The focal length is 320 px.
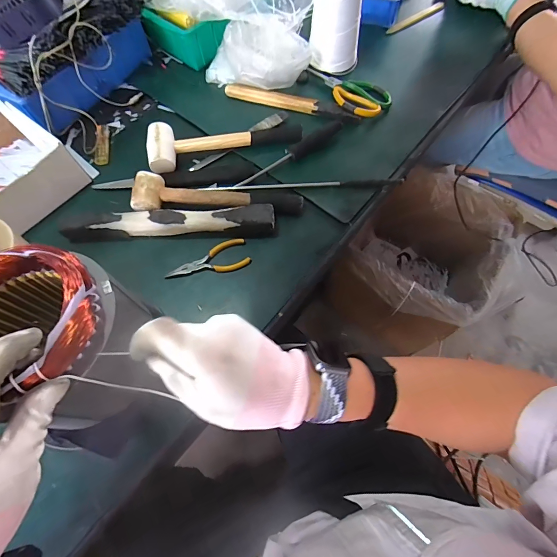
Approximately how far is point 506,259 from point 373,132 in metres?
0.49

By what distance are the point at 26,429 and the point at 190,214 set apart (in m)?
0.32

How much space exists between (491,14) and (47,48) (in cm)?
84.8

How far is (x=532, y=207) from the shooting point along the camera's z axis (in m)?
0.91

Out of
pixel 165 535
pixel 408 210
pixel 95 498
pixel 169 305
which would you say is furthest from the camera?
pixel 408 210

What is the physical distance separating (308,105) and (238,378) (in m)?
0.53

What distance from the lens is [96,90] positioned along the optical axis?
628 mm

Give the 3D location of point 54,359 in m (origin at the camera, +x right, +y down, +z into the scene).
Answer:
(-0.176, 0.063, 0.253)

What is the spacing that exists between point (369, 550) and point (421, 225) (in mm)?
969

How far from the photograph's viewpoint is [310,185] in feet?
1.70

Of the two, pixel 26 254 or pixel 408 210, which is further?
pixel 408 210

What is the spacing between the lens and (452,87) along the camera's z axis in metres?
0.78

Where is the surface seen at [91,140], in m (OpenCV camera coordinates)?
(-0.352, -0.260, 0.609)

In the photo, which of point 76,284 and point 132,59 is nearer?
point 76,284

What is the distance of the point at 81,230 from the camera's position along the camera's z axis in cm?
47.5

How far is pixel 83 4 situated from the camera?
1.845 feet

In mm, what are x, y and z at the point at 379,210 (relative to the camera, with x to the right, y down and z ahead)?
(379, -254, 1208)

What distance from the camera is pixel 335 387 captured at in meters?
0.26

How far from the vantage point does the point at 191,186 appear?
0.54 m

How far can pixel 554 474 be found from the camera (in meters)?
0.24

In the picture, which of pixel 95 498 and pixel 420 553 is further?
pixel 95 498

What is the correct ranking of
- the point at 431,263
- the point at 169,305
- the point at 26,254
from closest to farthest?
1. the point at 26,254
2. the point at 169,305
3. the point at 431,263

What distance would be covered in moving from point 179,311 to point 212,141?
0.998ft
